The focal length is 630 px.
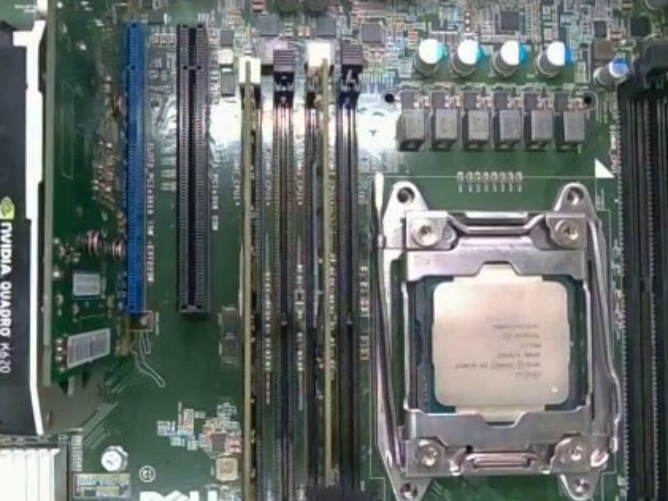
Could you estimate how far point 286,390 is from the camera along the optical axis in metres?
0.195

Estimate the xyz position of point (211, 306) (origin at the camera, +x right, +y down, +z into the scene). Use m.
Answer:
(-0.039, 0.018, 0.197)

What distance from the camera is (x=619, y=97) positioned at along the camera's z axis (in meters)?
0.213

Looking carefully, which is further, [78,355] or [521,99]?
[521,99]

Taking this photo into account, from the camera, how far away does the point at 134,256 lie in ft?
0.621

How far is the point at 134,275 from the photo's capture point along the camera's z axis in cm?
18.8

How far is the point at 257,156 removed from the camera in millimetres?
201

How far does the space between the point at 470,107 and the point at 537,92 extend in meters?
0.023

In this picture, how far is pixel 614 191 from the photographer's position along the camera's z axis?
212mm

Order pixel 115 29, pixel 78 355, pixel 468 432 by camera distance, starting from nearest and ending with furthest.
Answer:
pixel 78 355 → pixel 115 29 → pixel 468 432

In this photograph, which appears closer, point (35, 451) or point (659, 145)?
point (35, 451)

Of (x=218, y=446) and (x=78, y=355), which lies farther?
(x=218, y=446)

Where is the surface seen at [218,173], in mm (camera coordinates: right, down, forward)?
(-37, -25, 201)

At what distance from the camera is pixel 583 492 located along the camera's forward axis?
0.202 metres

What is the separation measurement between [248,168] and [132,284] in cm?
5.1

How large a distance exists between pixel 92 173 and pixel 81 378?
0.169 ft

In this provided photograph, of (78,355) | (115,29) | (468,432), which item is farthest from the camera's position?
(468,432)

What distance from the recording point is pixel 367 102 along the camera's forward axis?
8.15 inches

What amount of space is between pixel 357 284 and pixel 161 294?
6.3cm

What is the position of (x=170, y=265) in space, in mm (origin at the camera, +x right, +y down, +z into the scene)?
(-52, 5, 198)

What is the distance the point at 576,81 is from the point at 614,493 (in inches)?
5.34

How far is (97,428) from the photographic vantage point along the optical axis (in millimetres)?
192

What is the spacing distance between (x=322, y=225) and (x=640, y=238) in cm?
10.3
